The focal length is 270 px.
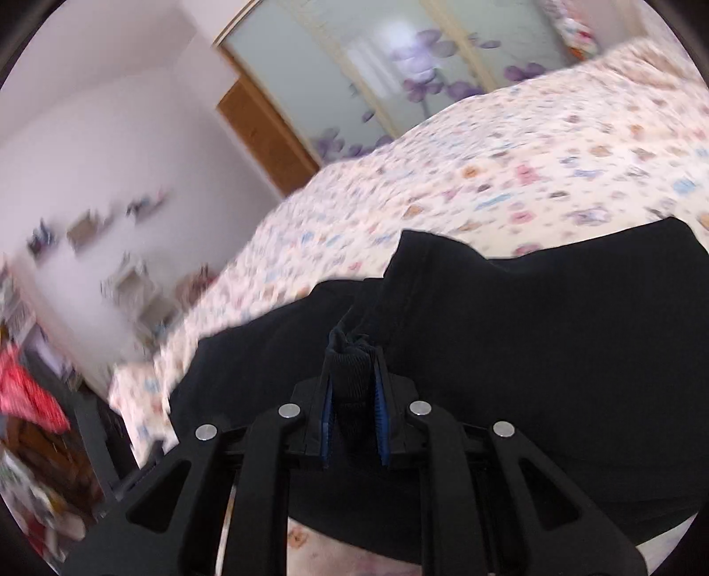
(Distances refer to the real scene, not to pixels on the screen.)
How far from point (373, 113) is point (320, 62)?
63.2 centimetres

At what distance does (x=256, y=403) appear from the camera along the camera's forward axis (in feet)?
0.83

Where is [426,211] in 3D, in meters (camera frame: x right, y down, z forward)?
(0.106, -0.115, 0.388)

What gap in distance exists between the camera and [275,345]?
302mm

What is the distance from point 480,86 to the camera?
1.39m

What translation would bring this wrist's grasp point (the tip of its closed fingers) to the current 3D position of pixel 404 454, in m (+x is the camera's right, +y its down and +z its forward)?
(0.012, 0.007, -0.068)

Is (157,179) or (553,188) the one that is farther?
(157,179)

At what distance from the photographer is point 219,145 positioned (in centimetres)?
267.9

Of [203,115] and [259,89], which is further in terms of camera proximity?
[203,115]

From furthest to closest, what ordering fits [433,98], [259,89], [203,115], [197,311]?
[203,115]
[259,89]
[433,98]
[197,311]

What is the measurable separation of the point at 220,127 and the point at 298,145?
4.983 feet

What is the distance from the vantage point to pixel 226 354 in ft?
1.18

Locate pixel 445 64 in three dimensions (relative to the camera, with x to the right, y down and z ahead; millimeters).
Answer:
(634, -1577, 1356)

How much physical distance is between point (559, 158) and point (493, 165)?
0.358 ft

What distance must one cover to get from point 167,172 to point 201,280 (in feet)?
4.26

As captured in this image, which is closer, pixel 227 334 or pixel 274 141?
pixel 227 334

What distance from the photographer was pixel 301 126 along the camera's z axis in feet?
6.84

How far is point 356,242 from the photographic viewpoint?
0.46m

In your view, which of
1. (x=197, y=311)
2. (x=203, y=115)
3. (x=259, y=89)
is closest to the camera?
(x=197, y=311)

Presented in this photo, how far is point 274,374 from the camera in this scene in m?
0.27

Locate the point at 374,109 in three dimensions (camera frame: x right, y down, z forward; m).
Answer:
(0.153, -1.389, 1.796)

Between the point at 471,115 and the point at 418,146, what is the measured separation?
23.7cm

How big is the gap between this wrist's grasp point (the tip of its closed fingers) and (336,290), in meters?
0.18

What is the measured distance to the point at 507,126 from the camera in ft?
1.61

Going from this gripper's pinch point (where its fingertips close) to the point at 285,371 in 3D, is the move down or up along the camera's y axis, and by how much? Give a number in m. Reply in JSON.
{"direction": "down", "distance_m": 0.048}

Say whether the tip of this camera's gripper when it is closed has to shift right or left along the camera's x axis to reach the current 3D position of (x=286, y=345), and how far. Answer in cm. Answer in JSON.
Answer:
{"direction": "left", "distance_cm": 7.6}

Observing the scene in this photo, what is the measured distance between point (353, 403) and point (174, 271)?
8.455 ft
